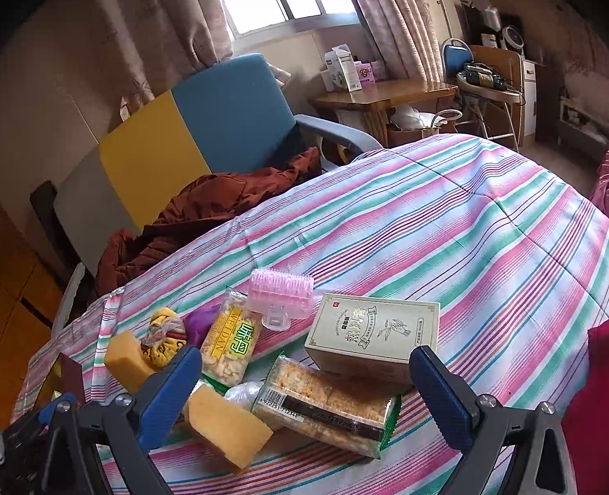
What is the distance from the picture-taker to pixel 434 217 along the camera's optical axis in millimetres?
298

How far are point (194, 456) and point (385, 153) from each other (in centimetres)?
57.2

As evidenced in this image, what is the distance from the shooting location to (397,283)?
0.808ft

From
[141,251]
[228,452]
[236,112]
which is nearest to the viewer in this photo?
[228,452]

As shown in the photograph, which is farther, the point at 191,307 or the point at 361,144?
the point at 361,144

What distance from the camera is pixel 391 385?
0.168m

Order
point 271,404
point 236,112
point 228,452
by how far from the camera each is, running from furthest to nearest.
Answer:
point 236,112 > point 271,404 > point 228,452

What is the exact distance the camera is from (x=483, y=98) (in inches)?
39.73

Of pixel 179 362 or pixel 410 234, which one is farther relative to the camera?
pixel 410 234

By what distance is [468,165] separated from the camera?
361 millimetres

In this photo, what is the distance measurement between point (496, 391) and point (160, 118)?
3.611ft

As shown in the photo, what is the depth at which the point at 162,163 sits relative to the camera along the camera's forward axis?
79.5cm

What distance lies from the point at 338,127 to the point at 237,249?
519 millimetres

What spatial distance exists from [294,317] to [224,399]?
111 millimetres

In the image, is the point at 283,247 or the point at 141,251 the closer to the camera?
the point at 283,247

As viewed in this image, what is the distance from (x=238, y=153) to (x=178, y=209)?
0.422 metres

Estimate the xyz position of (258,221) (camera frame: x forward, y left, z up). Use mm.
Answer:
(408, 76, 44)

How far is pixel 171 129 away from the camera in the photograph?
0.760 m

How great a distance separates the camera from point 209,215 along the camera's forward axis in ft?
1.736

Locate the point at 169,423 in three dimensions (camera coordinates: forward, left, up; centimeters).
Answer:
(6.4, 5.1, -6.3)

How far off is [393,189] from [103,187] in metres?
1.035

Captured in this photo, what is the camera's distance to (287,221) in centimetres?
38.5

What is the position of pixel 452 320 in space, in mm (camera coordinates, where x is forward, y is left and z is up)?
(193, -137, -64)
